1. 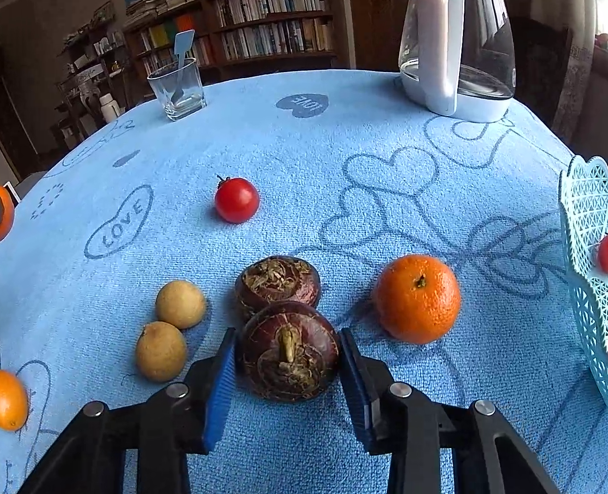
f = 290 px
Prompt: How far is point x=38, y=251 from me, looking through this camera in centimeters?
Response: Its depth is about 19.5 cm.

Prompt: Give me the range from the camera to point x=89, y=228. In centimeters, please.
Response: 20.5 cm, roughly.

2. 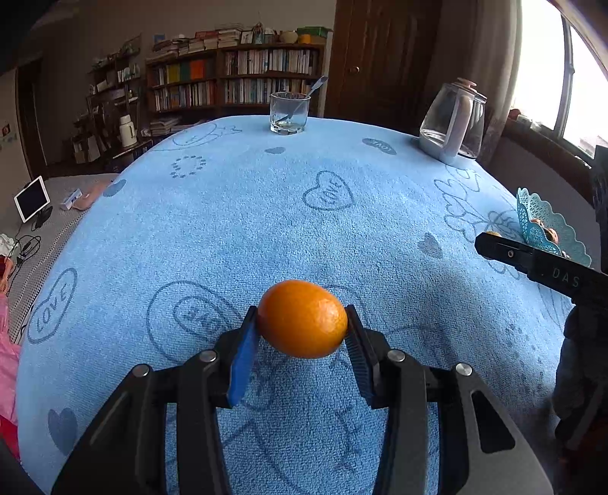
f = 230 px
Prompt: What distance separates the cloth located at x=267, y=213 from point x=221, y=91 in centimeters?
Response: Around 194.8 cm, point to point.

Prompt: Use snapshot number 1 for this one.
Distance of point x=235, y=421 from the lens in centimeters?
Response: Approximately 10.4 cm.

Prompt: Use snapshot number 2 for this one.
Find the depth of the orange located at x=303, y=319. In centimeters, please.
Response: The depth is 9.5 cm.

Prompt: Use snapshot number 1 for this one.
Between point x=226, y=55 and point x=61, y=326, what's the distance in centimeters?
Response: About 201.3 cm, straight-line.

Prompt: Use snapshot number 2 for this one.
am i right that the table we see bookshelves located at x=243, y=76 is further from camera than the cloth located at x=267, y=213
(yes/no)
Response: Yes

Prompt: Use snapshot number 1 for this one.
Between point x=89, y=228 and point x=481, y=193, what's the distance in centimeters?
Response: Somewhere around 32.2 cm.

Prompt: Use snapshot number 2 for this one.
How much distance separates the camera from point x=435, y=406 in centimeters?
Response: Roughly 10.0 cm from the viewpoint.

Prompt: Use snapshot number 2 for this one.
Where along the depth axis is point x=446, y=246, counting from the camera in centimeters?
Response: The depth is 21.2 cm.

